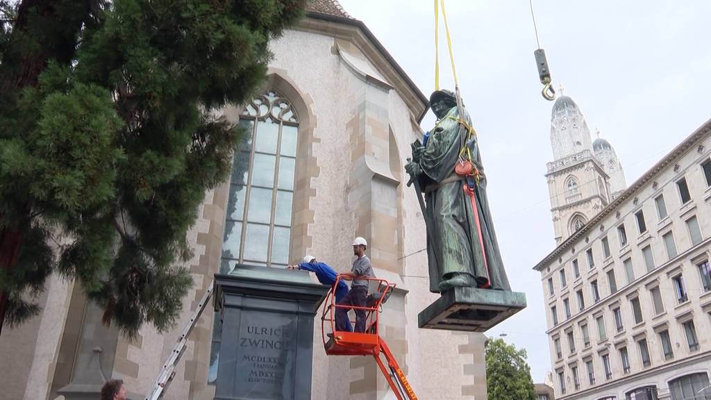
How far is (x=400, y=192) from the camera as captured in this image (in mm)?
11789

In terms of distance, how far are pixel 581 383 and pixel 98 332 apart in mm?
37659

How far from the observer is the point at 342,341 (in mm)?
5383

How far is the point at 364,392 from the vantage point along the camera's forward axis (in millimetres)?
8016

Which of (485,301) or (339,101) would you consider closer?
(485,301)

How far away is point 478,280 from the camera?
15.9 feet

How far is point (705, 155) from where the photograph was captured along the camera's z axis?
27.7 meters

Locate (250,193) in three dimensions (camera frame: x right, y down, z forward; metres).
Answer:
(-1.93, -0.12, 10.45)

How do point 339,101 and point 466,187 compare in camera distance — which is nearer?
point 466,187

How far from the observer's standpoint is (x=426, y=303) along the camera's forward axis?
11.5 meters

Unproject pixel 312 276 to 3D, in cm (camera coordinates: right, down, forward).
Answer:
(-71, 125, 932)

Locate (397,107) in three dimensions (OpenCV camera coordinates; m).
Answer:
(0.97, -2.13, 13.08)

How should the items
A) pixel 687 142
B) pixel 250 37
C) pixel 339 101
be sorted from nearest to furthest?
pixel 250 37
pixel 339 101
pixel 687 142

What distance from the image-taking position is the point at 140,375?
751cm

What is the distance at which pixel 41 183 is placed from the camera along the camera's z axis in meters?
4.11

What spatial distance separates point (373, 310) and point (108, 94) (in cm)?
311

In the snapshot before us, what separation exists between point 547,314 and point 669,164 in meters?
18.1

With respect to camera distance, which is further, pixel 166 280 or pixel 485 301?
pixel 166 280

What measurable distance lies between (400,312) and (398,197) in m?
3.55

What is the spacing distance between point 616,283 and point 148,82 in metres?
36.1

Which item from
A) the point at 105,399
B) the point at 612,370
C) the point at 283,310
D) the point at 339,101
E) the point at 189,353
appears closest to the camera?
the point at 105,399

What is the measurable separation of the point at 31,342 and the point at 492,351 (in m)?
31.6

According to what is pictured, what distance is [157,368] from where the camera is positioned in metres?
7.88
